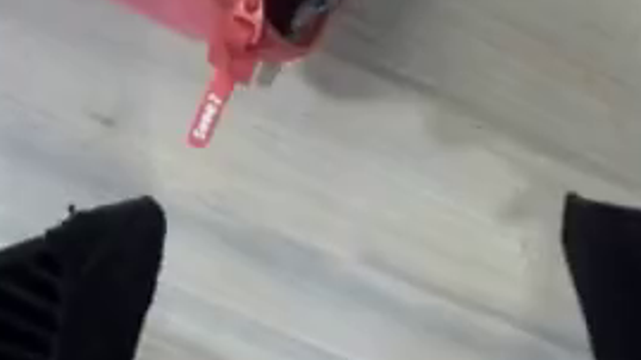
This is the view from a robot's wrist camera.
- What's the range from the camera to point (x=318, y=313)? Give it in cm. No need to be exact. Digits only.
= 44
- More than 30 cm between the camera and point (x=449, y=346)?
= Yes.
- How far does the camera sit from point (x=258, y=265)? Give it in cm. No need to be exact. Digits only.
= 43
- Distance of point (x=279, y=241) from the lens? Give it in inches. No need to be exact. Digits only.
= 17
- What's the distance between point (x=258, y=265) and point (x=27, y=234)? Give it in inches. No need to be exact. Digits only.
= 5
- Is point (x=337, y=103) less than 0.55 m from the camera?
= Yes.
